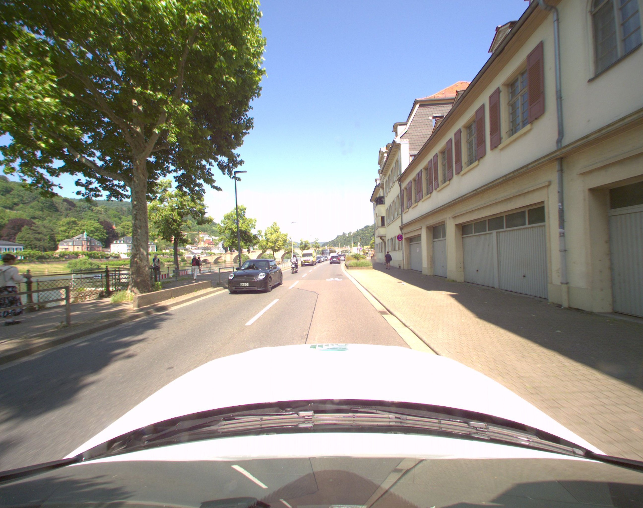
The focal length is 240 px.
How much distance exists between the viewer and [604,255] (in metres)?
5.46

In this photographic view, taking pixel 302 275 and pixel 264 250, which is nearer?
pixel 302 275

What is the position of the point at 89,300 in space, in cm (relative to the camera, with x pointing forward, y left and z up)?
(870, 855, -170)

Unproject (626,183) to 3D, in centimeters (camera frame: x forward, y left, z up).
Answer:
(498, -621, 141)

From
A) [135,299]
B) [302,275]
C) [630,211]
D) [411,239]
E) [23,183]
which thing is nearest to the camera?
[630,211]

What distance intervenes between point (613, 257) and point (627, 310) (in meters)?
1.13

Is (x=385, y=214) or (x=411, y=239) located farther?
(x=385, y=214)

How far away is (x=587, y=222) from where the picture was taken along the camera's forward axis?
18.0 feet

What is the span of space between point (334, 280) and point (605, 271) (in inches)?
422

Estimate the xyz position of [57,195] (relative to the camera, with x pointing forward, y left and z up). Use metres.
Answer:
(10.69, 11.91, 2.52)

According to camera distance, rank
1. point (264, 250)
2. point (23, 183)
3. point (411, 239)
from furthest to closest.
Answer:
point (264, 250)
point (411, 239)
point (23, 183)

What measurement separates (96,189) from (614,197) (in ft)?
64.5

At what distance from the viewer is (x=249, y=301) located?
8.11 meters

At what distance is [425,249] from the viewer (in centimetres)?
1581

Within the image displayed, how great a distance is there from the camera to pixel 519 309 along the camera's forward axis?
600 centimetres

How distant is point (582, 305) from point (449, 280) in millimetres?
6558

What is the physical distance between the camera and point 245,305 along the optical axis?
7.36m

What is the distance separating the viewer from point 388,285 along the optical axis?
1124 cm

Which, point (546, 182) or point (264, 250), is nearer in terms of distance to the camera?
point (546, 182)

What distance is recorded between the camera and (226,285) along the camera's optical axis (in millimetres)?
12134

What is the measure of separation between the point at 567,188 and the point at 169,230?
852 inches

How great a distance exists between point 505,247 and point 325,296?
673cm

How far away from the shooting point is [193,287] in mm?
10056
